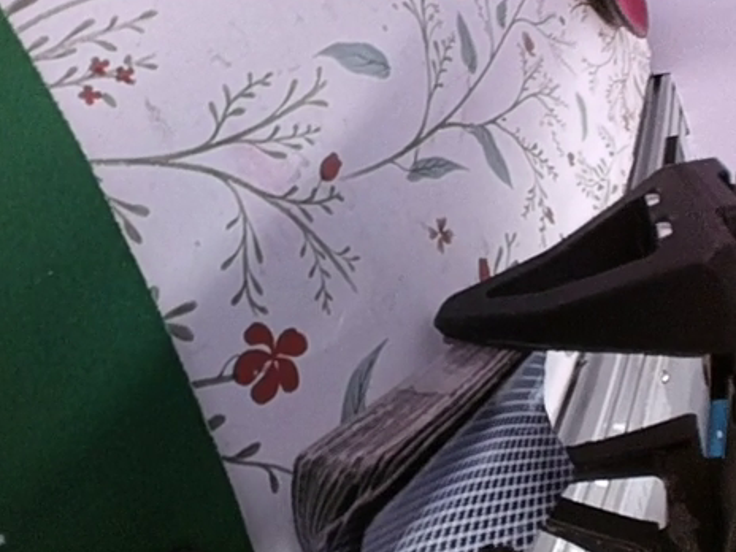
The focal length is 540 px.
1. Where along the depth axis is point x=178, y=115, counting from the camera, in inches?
3.9 inches
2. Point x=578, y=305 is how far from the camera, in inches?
4.2 inches
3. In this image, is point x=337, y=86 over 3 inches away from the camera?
yep
